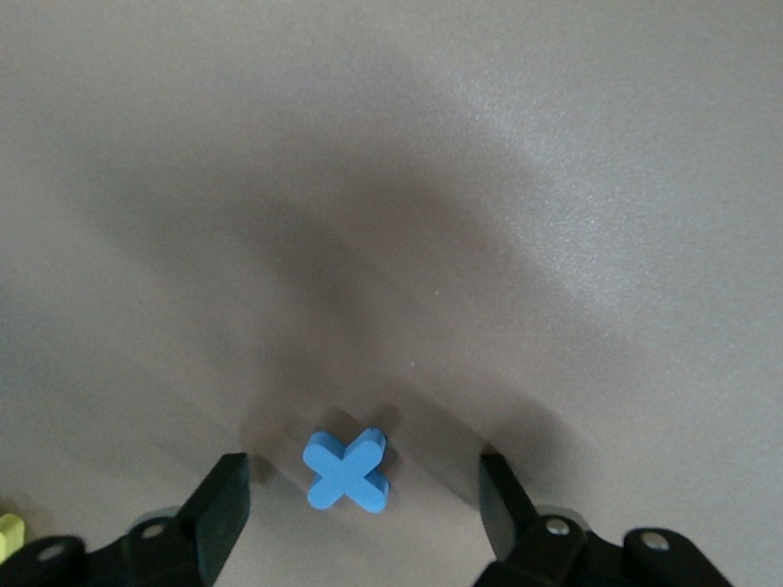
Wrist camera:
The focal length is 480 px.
With respect to the gripper tips, the lateral displacement of the blue plus seen at (346, 471) is 0.4 centimeters to the left.
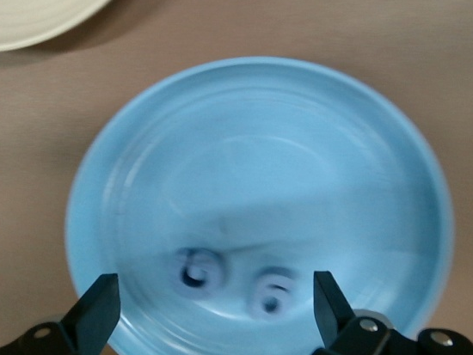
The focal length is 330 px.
With respect to the gripper tips, the lateral displacement of the blue plate seen at (269, 168) is 2.8 centimeters to the right.
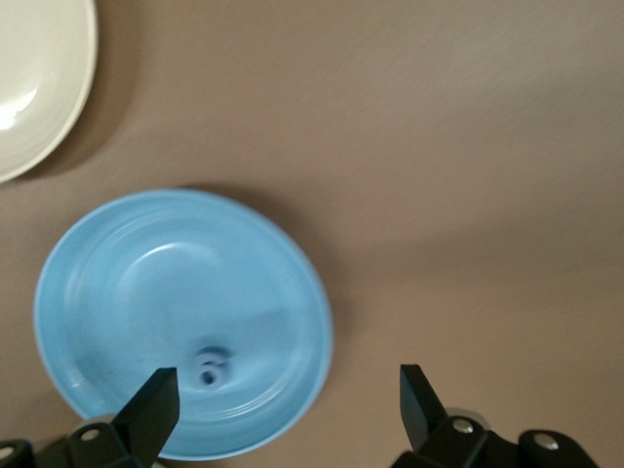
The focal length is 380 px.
With respect to the gripper tips, the lateral displacement of the blue plate seen at (168, 278) is 9.0 centimeters to the left.
